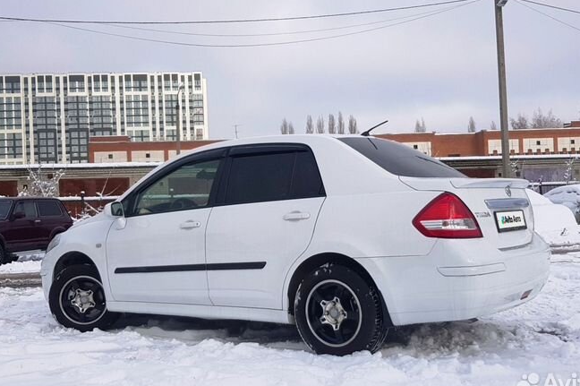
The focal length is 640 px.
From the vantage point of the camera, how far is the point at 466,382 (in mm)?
3823

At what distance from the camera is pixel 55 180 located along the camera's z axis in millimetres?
37761

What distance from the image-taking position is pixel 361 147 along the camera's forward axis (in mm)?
5024

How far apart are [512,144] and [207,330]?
2704 inches

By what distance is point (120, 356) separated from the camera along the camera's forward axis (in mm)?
4734

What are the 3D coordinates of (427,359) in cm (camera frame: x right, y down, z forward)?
(94, 114, 439)

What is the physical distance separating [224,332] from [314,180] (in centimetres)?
170

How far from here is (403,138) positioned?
63789mm

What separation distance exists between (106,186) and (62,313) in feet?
115

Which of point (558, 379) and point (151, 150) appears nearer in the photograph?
point (558, 379)

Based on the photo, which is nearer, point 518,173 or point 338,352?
point 338,352

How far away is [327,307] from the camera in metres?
4.57

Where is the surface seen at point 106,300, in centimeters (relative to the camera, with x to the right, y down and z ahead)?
(-164, 96, 573)

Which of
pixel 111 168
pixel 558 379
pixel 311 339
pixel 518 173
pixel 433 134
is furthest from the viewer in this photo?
pixel 433 134

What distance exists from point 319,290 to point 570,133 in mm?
71742

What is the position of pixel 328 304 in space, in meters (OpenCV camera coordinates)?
(0.27, 0.79, 4.56)

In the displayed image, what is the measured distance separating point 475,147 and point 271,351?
66143 mm

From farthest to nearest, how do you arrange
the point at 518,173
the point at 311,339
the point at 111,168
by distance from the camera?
the point at 111,168 > the point at 518,173 > the point at 311,339

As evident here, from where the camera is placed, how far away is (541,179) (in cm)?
4287

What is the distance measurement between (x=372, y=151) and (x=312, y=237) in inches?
34.8

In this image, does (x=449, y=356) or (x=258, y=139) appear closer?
(x=449, y=356)

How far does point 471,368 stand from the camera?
4101mm

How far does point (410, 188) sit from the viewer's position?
14.6 feet
